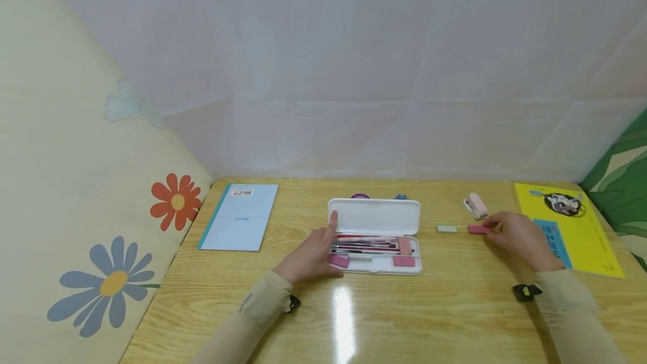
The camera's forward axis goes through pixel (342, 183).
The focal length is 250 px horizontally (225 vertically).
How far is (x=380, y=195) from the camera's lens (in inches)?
26.23

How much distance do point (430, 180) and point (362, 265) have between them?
1.101 ft

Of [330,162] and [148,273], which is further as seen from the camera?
[330,162]

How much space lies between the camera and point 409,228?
55.5 cm

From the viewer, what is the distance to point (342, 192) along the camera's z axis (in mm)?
673

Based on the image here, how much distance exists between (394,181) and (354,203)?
0.191 meters

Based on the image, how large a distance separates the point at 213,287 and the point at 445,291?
471 mm

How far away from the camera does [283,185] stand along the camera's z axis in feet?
2.245

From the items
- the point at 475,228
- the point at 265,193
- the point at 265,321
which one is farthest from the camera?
the point at 265,193

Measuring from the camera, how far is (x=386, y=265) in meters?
0.524

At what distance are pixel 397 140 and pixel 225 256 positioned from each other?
1.614ft

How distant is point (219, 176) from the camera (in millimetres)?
689

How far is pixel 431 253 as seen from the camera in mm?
549

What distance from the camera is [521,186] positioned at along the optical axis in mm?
654

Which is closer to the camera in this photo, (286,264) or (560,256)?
(286,264)

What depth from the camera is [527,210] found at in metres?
0.595

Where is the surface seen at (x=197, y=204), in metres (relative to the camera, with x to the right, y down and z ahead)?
(-0.375, 0.061, 0.636)

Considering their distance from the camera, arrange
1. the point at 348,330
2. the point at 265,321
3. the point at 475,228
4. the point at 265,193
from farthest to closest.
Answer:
the point at 265,193, the point at 475,228, the point at 348,330, the point at 265,321

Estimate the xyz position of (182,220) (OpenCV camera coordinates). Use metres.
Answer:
(-0.379, 0.099, 0.582)

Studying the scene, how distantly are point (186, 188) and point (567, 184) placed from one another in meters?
0.970

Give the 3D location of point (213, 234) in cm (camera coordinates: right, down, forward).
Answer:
(-30.3, 13.5, 57.8)

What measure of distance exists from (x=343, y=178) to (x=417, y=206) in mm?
245

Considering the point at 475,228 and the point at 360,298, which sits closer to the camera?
the point at 360,298
